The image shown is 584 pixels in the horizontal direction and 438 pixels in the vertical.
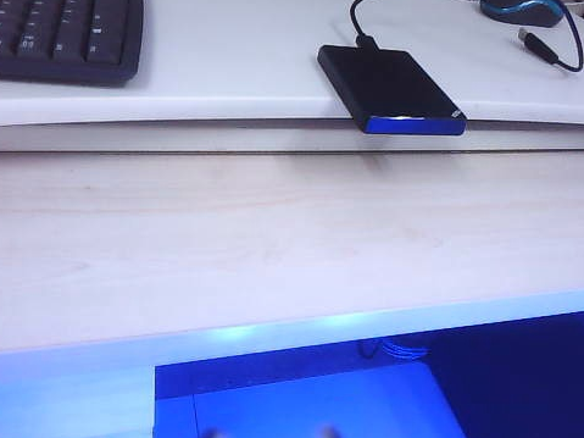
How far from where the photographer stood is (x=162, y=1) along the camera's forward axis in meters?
0.50

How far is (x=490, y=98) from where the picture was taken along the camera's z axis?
45.0 centimetres

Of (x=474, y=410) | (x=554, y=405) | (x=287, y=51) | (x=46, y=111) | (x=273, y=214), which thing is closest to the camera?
(x=46, y=111)

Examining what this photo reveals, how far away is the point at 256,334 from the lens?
305 millimetres

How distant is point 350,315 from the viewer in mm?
320

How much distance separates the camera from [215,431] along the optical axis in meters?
1.05

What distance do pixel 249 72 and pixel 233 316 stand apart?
19.4 centimetres

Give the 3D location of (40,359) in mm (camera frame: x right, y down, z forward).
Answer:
(-120, 67, 275)

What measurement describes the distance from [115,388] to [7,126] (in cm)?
26.2

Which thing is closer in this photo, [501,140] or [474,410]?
[501,140]

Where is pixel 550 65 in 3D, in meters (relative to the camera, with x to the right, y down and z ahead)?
(0.256, -0.152, 0.537)

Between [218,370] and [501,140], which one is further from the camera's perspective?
[218,370]

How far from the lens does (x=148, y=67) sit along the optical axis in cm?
39.1

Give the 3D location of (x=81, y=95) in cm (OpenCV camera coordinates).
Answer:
(-12.6, -7.4, 34.2)

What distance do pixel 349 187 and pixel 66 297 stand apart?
0.21 m

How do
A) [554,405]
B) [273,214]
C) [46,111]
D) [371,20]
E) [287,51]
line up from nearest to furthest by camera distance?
[46,111] → [273,214] → [287,51] → [371,20] → [554,405]

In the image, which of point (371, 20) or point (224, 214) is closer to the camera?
point (224, 214)

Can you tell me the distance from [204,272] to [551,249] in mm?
253

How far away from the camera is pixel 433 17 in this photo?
23.47 inches

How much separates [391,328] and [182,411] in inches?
33.02

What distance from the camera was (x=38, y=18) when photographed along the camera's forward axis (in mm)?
369

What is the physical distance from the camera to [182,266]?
32.8 cm

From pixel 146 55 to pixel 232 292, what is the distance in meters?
0.19
